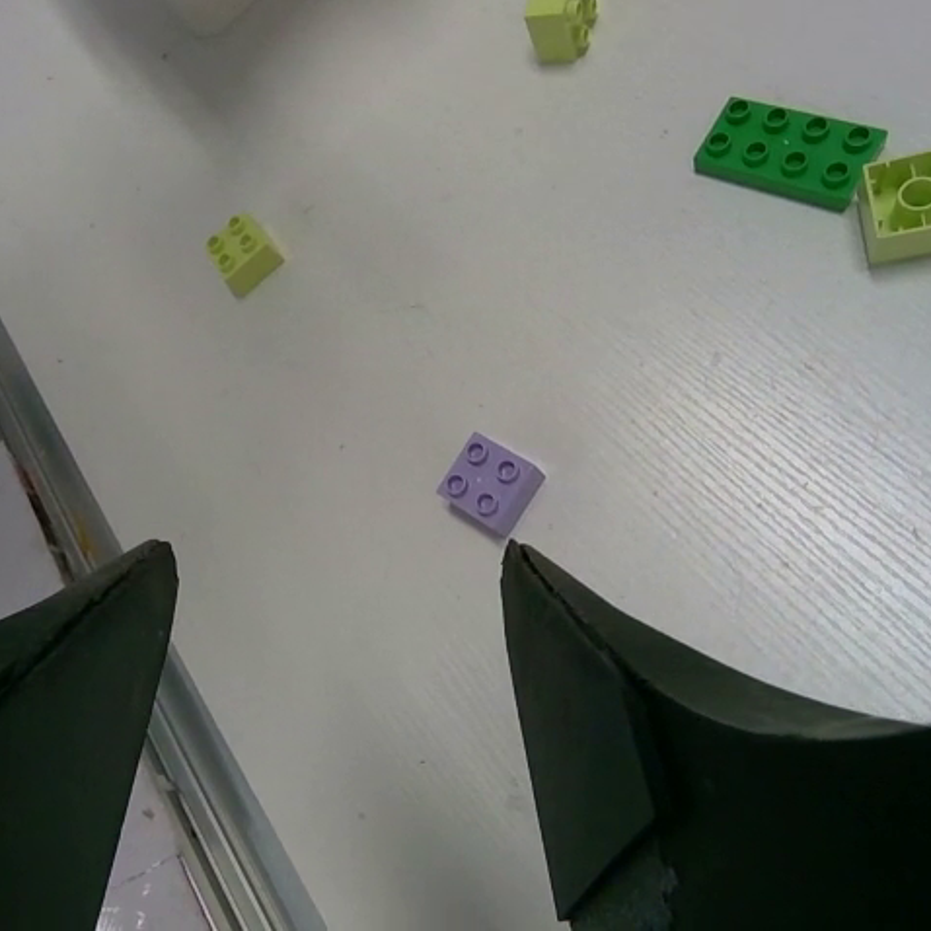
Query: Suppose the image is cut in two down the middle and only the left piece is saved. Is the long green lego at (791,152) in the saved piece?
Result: no
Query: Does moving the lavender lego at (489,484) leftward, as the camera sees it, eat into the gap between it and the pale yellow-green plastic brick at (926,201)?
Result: no
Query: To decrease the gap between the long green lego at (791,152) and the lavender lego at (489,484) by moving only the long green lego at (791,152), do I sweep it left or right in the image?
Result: left
